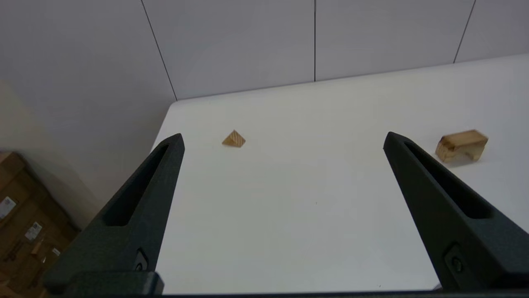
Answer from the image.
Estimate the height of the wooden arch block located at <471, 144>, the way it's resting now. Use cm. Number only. 5
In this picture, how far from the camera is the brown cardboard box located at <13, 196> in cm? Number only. 89
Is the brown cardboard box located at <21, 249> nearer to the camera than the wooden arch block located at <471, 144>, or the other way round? wooden arch block
